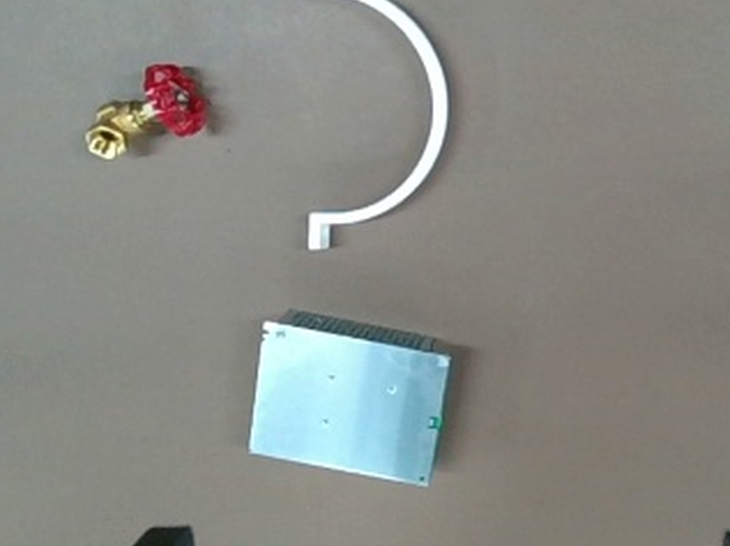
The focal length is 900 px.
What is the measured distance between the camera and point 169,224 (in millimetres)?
672

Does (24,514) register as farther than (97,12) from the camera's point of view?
Yes

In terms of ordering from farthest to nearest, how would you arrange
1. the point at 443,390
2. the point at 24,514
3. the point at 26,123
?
the point at 24,514 > the point at 26,123 > the point at 443,390

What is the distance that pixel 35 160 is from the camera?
0.682 metres

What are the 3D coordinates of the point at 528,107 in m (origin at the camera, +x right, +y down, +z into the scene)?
(0.112, -0.114, 0.600)

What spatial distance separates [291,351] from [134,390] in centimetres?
14.6

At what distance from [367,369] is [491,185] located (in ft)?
0.503

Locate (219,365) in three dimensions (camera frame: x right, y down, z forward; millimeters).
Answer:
(-104, 68, 689)

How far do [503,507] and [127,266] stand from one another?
1.079 ft

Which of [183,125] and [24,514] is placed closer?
[183,125]

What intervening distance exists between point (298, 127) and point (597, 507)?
35.3cm

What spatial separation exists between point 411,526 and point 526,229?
0.245 m

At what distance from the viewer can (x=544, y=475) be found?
656mm

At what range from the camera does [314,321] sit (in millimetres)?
652

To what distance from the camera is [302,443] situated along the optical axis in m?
0.647

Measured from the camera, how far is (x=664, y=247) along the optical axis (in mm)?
601

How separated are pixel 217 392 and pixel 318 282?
117mm

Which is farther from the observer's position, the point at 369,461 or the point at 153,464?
the point at 153,464

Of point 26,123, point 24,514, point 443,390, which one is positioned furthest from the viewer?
point 24,514

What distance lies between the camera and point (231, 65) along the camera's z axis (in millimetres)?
636

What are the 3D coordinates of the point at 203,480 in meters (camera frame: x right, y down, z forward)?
(-0.119, 0.157, 0.713)

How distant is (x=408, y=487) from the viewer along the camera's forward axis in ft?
2.232

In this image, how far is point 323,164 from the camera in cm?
63.9
